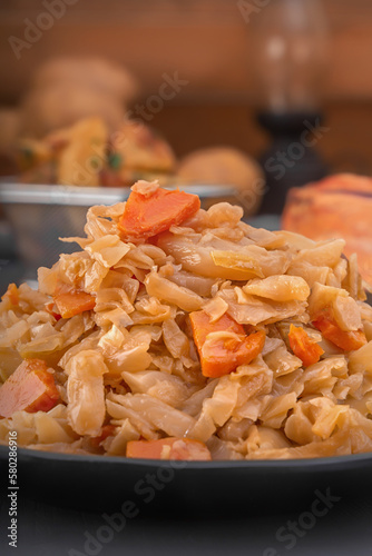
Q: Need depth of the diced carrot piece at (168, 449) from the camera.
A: 15.6 inches
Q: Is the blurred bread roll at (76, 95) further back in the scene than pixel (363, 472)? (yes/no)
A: Yes
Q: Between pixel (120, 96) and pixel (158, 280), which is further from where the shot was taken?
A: Pixel (120, 96)
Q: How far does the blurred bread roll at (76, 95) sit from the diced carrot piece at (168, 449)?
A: 23.1 inches
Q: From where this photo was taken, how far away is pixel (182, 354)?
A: 16.4 inches
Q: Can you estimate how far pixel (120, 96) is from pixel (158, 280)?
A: 23.6 inches
